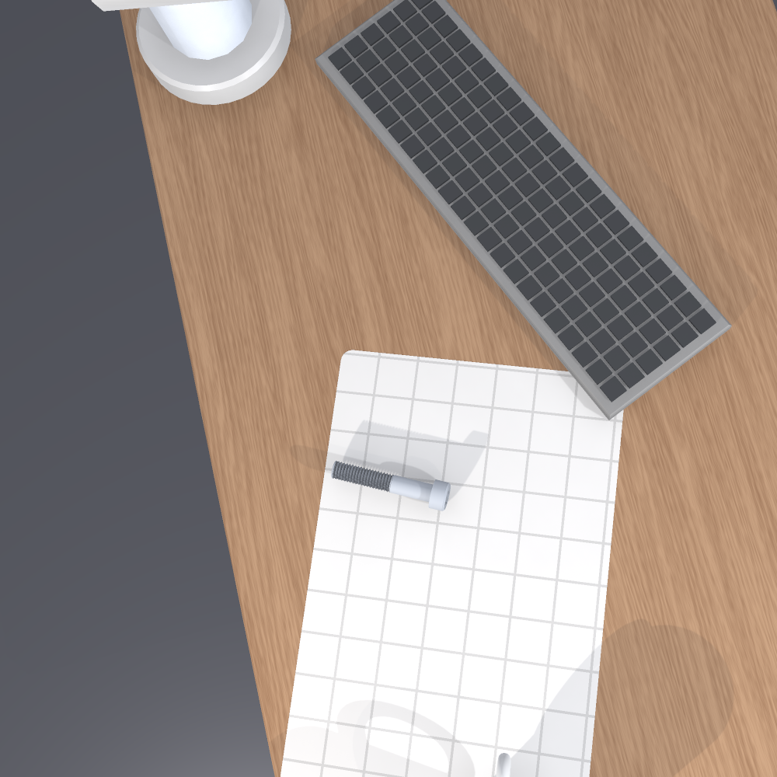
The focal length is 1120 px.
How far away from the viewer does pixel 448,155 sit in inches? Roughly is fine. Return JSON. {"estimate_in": 40}
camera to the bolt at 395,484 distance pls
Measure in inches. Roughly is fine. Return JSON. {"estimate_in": 37}
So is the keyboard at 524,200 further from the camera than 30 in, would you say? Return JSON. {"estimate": true}
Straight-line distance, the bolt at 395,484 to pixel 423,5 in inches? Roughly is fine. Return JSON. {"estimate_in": 18}
